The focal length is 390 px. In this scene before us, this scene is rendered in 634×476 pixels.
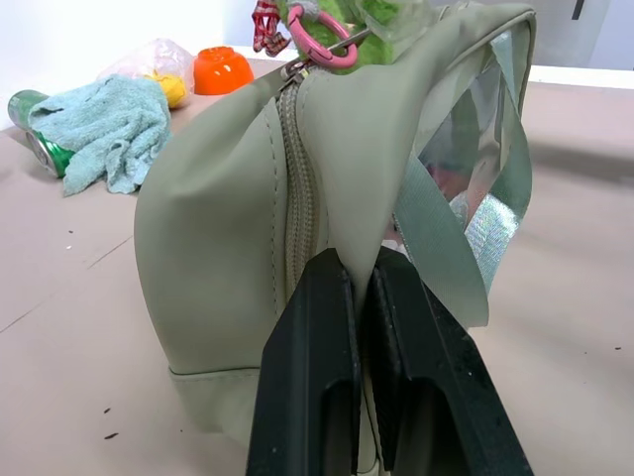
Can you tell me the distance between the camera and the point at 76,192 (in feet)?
1.252

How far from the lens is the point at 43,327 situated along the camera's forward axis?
24.9 centimetres

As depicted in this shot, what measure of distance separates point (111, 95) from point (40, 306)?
249 mm

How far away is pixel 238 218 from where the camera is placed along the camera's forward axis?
10.4cm

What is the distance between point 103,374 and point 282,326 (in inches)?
7.84

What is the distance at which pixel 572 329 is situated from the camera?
221mm

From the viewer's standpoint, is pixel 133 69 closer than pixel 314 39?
No

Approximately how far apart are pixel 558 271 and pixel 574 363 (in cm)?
7.5

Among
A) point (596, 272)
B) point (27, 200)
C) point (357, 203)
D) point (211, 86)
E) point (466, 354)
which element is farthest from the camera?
point (211, 86)

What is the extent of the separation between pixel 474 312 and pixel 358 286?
7.7 cm

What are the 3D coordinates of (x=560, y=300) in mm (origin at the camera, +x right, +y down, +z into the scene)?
(148, 38, 238)

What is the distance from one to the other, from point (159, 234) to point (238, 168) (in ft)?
0.092

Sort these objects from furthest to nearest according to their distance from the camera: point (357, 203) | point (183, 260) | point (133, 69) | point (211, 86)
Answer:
point (211, 86), point (133, 69), point (183, 260), point (357, 203)

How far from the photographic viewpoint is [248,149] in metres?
0.101

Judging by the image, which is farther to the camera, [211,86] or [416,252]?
[211,86]

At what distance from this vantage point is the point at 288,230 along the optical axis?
10.7 cm

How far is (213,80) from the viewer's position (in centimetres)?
59.0

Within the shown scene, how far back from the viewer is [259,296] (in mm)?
114

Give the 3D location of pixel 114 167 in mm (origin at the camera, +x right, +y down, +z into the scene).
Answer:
(-198, -69, 379)

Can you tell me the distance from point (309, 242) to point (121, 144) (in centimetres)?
34.8

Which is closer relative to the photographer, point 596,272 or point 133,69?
point 596,272

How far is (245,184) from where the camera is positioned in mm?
100

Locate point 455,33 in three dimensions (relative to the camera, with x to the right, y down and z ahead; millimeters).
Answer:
(47, -70, 132)
